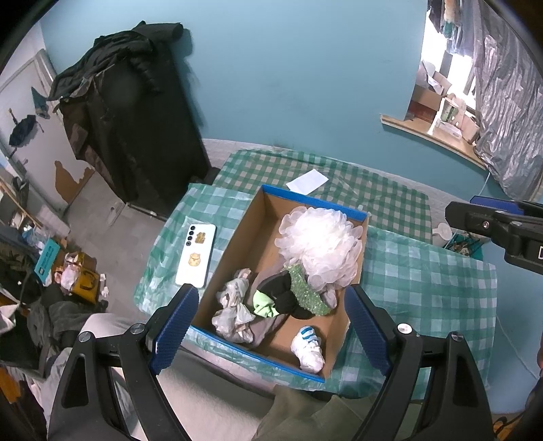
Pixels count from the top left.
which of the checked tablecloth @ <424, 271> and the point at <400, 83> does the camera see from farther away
the point at <400, 83>
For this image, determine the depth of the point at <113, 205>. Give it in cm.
150.8 cm
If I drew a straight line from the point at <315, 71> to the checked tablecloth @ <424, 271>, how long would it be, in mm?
804 mm
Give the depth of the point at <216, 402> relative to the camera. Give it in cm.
50.7 cm
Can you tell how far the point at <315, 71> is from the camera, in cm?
64.7 cm
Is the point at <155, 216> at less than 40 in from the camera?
no
